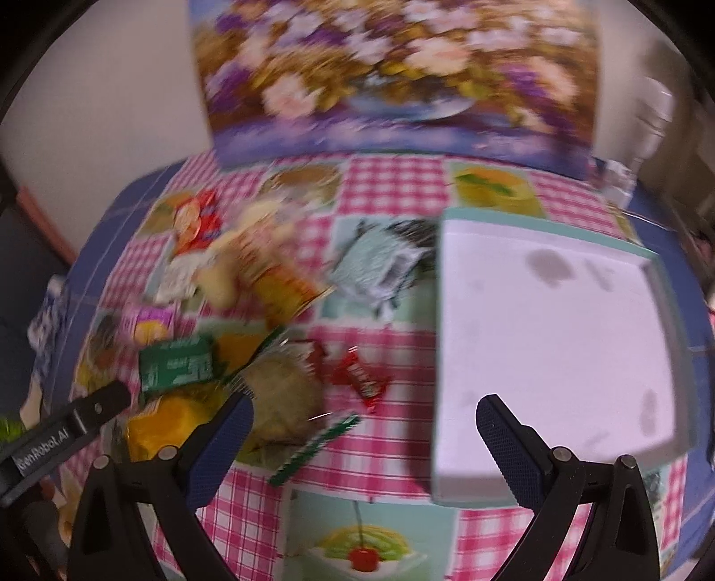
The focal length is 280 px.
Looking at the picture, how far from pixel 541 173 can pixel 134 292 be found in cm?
59.0

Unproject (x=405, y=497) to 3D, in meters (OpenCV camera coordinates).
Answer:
(0.029, 0.122, 0.152)

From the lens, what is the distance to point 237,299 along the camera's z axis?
0.781ft

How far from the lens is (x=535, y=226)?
0.718 ft

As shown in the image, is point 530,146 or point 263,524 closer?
point 263,524

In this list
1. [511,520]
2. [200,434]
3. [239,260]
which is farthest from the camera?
[239,260]

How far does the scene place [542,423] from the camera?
0.518 ft

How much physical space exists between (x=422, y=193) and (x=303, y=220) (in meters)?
0.137

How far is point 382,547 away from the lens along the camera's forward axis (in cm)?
13.5

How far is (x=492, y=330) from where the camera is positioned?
19.7 centimetres

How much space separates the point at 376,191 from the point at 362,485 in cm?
28.9

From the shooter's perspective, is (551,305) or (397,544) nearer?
(397,544)

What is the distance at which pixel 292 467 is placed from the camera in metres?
0.138

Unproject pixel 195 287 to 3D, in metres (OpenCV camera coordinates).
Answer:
(-0.166, -0.027, 0.237)

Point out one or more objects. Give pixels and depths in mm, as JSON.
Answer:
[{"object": "teal-rimmed white tray", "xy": [554, 340], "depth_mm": 185}]

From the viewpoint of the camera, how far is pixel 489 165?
304mm

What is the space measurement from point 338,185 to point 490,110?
0.232 meters

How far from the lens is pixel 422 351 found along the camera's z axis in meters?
0.200
